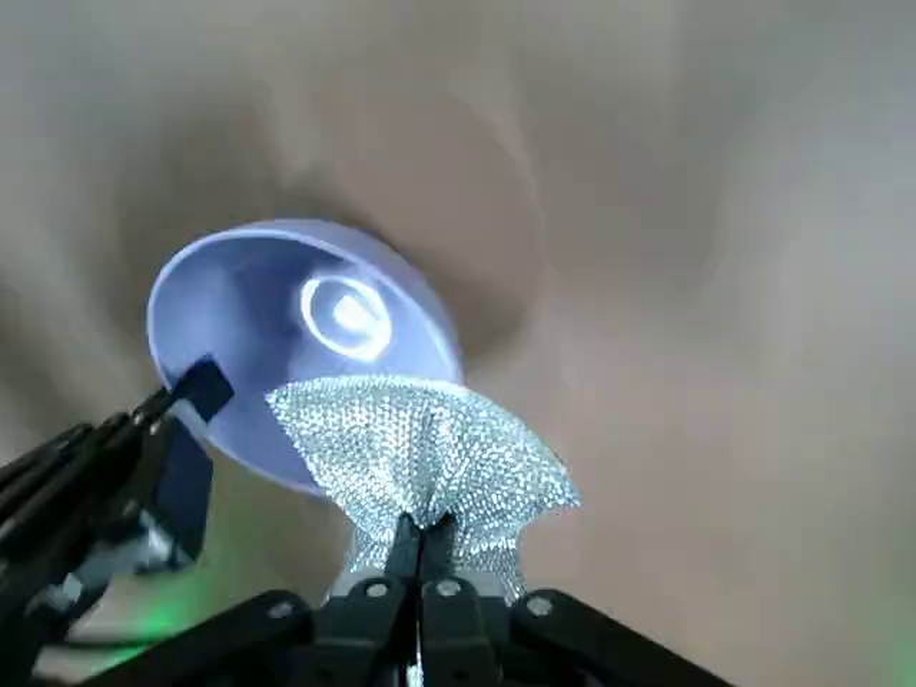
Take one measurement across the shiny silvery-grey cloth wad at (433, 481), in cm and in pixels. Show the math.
True size ~ 7.3 cm
Opposite edges: (302, 457), (569, 507)
Size in the image = sqrt((569 - 302)**2 + (507 - 457)**2) = 272 px
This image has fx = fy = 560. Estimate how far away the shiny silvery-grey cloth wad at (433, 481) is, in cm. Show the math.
Depth = focal length * true size / size in the image = 560 * 7.3 / 272 = 15.0 cm
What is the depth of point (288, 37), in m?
0.211
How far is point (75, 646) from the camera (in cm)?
26.5
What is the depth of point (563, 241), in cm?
23.9
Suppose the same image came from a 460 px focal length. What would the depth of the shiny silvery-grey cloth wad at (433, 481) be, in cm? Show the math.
Depth = focal length * true size / size in the image = 460 * 7.3 / 272 = 12.3 cm
